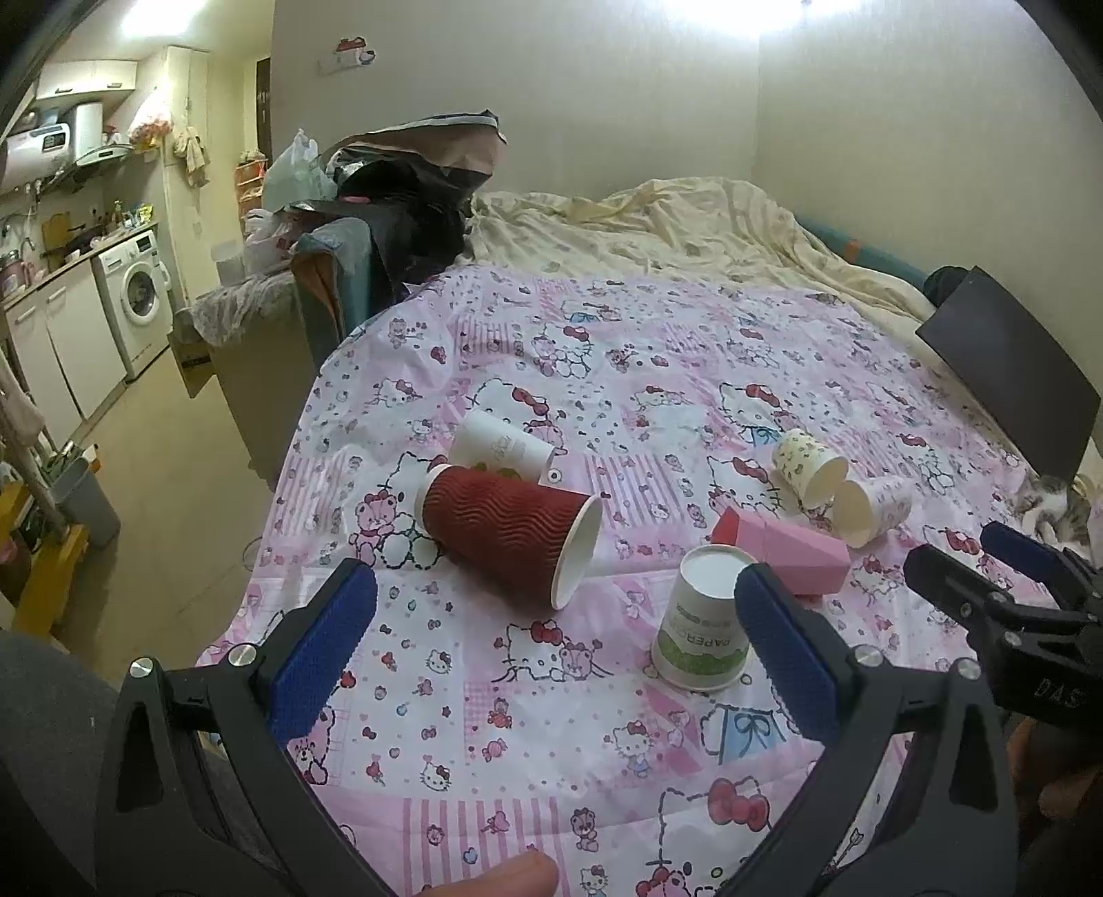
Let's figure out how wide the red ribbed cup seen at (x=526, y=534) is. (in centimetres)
about 7.0 cm
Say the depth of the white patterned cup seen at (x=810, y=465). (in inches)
about 14.7 in
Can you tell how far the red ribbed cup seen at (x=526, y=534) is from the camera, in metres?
about 0.268 m
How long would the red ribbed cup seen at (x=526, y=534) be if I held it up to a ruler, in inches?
about 5.4 in
